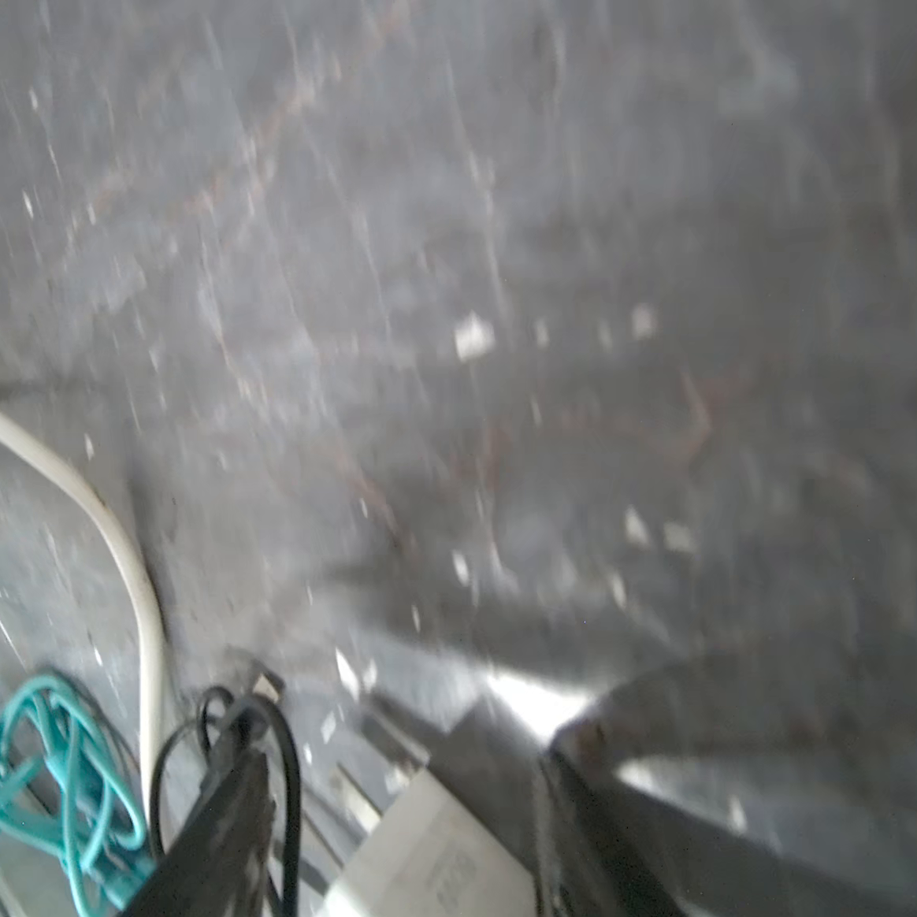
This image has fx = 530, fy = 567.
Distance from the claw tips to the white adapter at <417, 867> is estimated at 1.9 centimetres.
